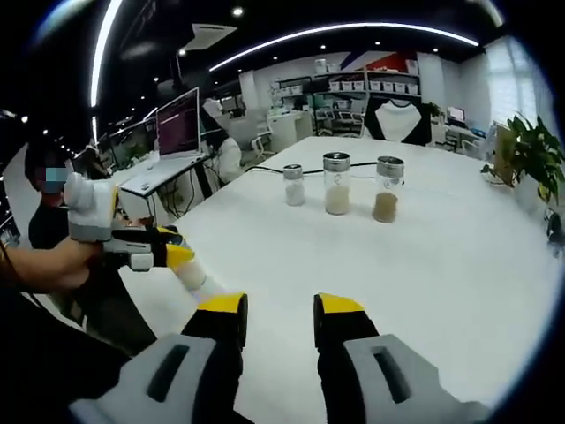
1. Tell me the distance between the camera and point (152, 187). Give it in centimeters.
42.5 centimeters
2. How much distance separates the camera from point (374, 184) (centimeters)?
47.0 centimeters
3. How far is point (425, 217) from me, looking through this camera (centimeters)?
31.5 centimeters
4. Give me the range from the camera to point (422, 152). Give it in centimeters.
67.4 centimeters
5. how far away is point (354, 77) from the camera in this shot
Give it in centimeters.
351.9 centimeters
6. Pick the farther one: point (387, 203) or point (160, 312).
Point (387, 203)
7. I need the actual distance from point (387, 203) to point (425, 217), not the on-screen one. Give it in centimeters.
11.5 centimeters
